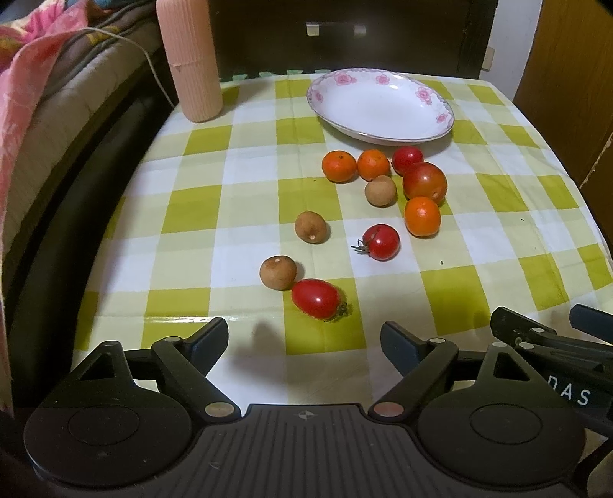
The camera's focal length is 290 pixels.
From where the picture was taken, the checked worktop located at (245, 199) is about 25.7 centimetres away.
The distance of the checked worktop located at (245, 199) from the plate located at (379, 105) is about 22.3 centimetres.
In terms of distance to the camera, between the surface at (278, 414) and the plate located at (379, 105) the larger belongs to the plate located at (379, 105).
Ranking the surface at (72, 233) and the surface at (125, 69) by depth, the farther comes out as the surface at (125, 69).
